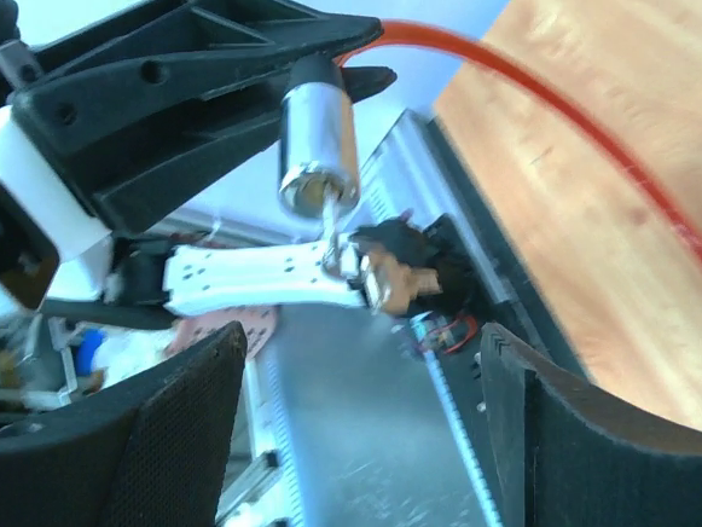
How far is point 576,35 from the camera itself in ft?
1.741

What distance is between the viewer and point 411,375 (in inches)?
24.83

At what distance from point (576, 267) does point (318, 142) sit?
0.393 meters

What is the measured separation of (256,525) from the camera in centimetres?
87.4

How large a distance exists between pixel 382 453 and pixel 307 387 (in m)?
0.218

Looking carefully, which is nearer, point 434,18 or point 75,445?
point 75,445

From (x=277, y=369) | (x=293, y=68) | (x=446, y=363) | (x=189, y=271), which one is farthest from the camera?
(x=277, y=369)

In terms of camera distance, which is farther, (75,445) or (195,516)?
(195,516)

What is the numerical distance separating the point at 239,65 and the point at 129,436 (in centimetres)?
14.4

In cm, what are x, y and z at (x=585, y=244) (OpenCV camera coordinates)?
(22.0, -1.8, 47.2)

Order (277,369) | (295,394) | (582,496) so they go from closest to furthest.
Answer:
(582,496) → (295,394) → (277,369)

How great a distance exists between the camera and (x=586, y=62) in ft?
1.685

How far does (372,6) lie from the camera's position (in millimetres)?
644

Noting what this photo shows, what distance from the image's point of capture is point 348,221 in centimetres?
83.1

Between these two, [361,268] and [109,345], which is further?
[109,345]

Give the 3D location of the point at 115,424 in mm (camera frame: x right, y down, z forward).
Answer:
(-35, 24, 80)

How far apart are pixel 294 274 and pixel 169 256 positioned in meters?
0.133

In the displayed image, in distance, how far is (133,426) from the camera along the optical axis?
0.081 meters

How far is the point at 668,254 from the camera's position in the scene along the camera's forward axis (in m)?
0.405

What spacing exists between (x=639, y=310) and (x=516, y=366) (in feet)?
1.226

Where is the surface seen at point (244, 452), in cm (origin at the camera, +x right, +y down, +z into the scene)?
(-19.5, 35.0, 97.0)

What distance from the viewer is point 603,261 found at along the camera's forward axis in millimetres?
453

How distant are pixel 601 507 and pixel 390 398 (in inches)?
23.93
